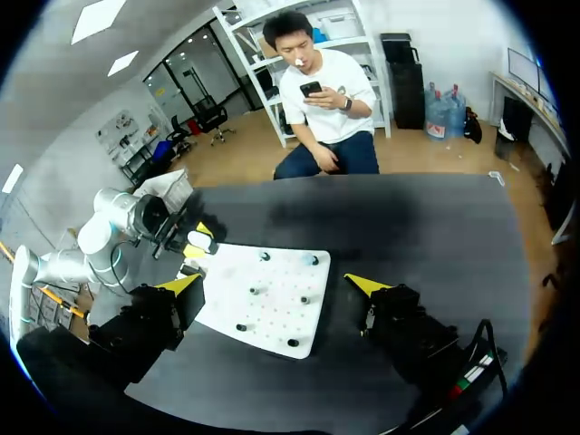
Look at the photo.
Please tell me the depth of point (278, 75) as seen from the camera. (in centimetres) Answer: Depth: 179.0 centimetres.
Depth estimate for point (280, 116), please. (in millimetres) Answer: Point (280, 116) sits about 1937 millimetres away.
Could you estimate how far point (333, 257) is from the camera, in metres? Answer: It's roughly 0.274 metres from the lens.
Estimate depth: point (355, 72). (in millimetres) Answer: Somewhere near 654 millimetres.
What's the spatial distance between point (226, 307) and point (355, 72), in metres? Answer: Best guess: 0.978 metres.
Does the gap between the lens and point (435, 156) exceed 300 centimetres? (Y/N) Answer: N.
